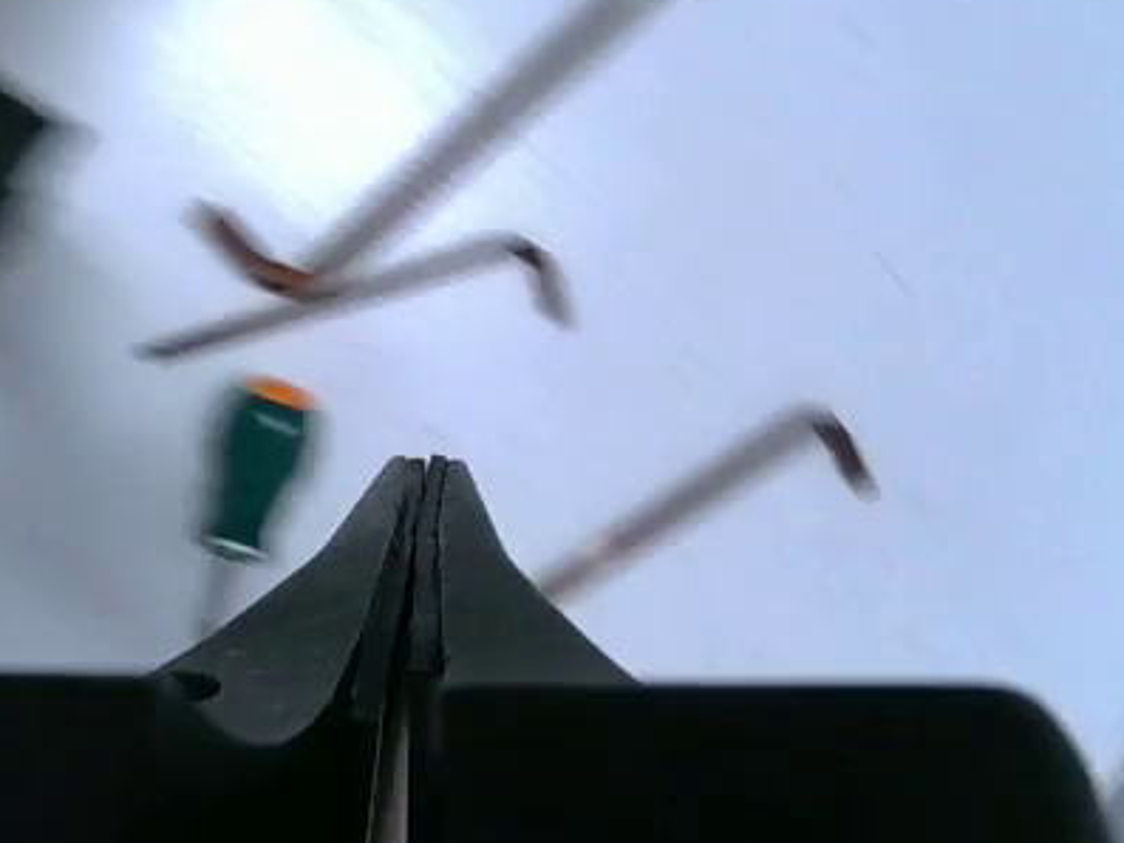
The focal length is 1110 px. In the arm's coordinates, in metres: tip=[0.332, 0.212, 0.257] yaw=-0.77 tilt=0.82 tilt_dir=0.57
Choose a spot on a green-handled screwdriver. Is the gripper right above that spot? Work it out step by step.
Green-handled screwdriver: at (267, 414)
Going straight down, the gripper lands at: (286, 338)
Gap right in the image ~ -0.008 m
Gap up in the image ~ -0.022 m
Image right, in the arm's axes = (cos(yaw), sin(yaw)) = (cos(-0.77), sin(-0.77)) = (0.718, -0.696)
Image up, in the arm's axes = (-sin(yaw), cos(yaw)) = (0.696, 0.718)
Move = gap right * image right + gap up * image up = -0.008 * (0.718, -0.696) + (-0.022) * (0.696, 0.718) = (-0.021, -0.010) m
Target = tip + move = (0.332, 0.212) + (-0.021, -0.010) = (0.311, 0.202) m
Length of the move = sqrt((-0.021)**2 + (-0.010)**2) = 0.023 m
Lined up (within 0.02 m)? 0.023 >= 0.02, so no
